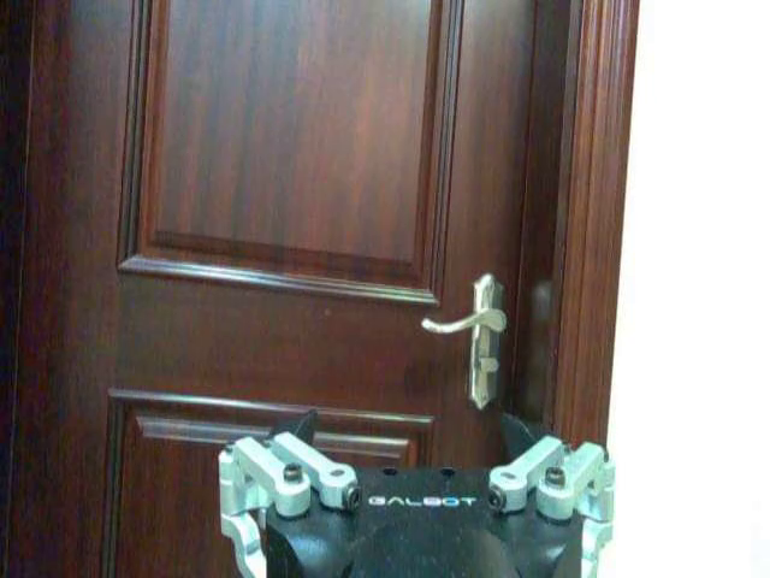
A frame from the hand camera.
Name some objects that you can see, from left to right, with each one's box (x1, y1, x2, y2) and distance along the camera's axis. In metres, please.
1. brown wooden door: [10, 0, 534, 577]; 0.528 m
2. silver door handle: [421, 273, 507, 409]; 0.516 m

